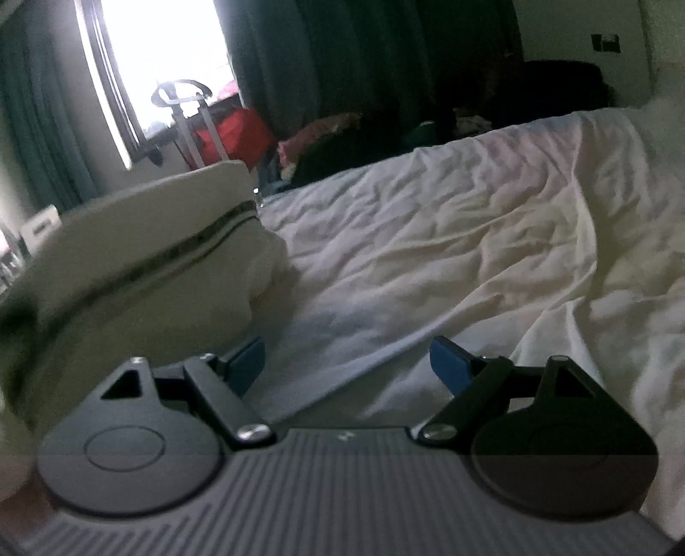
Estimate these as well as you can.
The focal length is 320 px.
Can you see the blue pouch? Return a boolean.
False
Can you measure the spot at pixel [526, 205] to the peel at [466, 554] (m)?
No peel in view
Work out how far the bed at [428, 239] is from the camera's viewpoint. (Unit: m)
0.350 metres
